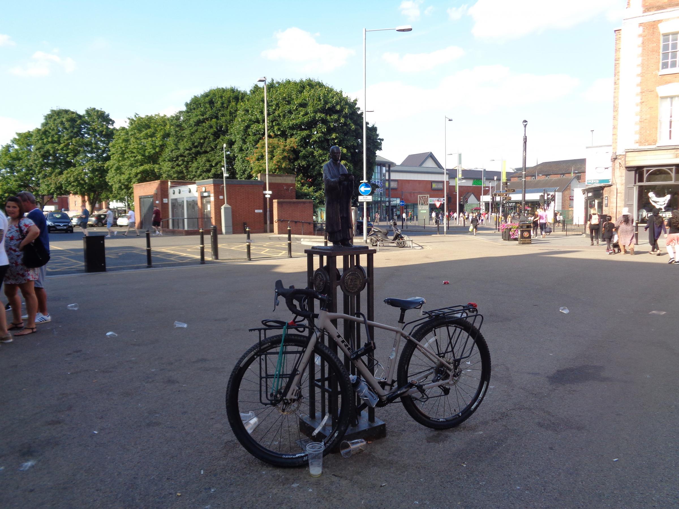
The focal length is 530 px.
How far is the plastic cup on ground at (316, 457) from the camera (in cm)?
334.2
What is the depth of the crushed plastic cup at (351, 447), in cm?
360.7
